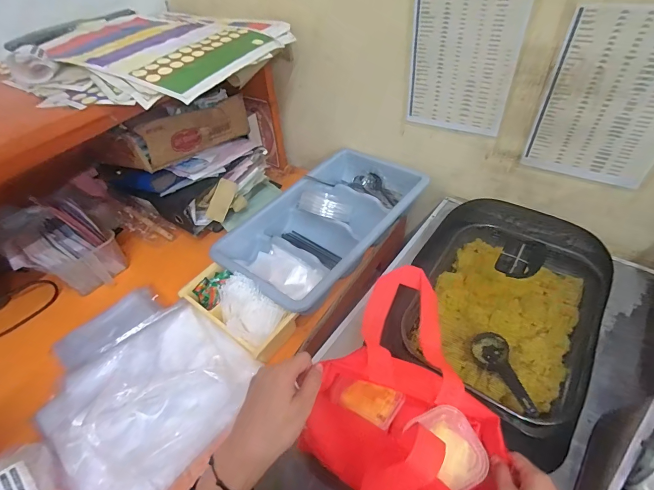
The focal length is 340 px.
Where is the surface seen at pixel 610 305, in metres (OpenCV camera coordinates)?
(0.529, 0.114, 0.641)

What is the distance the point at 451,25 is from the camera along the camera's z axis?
2.116 ft

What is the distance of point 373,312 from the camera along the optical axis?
47.2 cm

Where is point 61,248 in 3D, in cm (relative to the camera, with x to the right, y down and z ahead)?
(-53.8, 0.8, 69.7)

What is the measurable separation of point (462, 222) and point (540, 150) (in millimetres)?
206

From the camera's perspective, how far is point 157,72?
1.986 feet

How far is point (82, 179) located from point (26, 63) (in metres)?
0.289

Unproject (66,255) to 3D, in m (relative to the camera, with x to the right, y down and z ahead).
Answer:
(-0.536, 0.021, 0.706)

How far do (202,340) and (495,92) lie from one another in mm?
741

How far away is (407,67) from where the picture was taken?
0.745 m

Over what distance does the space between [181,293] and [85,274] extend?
0.840 feet

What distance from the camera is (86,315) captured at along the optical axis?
76.1cm

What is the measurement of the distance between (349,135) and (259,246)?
1.338 feet

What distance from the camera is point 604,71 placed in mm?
565

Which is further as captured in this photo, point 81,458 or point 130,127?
point 130,127

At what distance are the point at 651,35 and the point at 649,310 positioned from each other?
464mm

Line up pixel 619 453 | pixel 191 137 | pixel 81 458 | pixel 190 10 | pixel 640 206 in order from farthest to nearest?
1. pixel 190 10
2. pixel 191 137
3. pixel 640 206
4. pixel 81 458
5. pixel 619 453

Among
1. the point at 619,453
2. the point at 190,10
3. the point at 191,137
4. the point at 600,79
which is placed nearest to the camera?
the point at 619,453

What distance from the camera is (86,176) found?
88.7 centimetres

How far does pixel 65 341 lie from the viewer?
2.216ft

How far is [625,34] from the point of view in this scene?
0.525 metres

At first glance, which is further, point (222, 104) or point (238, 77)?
point (222, 104)

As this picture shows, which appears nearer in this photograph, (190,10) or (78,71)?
(78,71)
